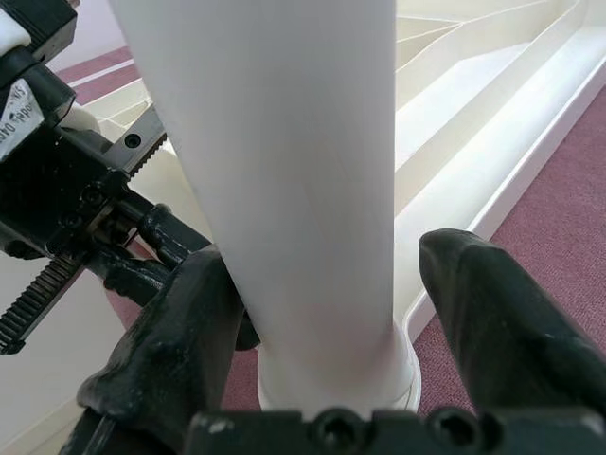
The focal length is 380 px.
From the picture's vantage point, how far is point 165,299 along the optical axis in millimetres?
71

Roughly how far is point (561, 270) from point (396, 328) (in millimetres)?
111

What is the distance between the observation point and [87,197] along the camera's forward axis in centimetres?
12.8

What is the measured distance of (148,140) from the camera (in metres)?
0.14

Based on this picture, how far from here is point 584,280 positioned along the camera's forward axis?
0.17 m

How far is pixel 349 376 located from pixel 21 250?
11.5 cm

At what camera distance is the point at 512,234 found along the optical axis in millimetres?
193

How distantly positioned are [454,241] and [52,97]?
11.4 cm

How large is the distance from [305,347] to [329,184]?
4.3 centimetres

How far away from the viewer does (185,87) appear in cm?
5.9

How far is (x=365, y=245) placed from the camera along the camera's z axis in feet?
0.24

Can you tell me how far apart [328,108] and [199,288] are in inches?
1.62

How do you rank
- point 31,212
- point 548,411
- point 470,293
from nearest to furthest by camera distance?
1. point 548,411
2. point 470,293
3. point 31,212

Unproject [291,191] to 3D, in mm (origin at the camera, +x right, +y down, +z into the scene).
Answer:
(-2, -5, 63)

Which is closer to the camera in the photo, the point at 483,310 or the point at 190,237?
the point at 483,310

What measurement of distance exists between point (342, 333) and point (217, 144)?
50 mm

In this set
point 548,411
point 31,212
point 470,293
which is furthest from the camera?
point 31,212

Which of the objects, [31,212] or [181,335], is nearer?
[181,335]

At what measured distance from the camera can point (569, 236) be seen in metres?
0.18

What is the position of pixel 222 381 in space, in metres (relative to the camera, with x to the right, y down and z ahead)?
(-0.016, 0.031, 0.075)

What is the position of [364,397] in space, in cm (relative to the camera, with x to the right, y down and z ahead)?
(1.6, 4.6, 10.1)

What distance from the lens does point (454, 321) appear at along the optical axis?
0.08 metres
